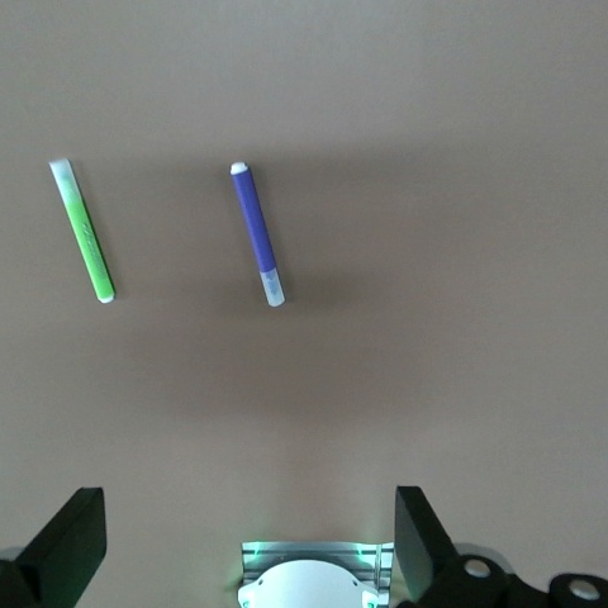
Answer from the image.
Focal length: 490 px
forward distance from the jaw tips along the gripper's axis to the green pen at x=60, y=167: 26 centimetres.
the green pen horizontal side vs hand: Left.
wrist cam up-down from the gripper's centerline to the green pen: 16 centimetres up.
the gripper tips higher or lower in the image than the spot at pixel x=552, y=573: Higher.
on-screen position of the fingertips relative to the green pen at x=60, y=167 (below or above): Below.
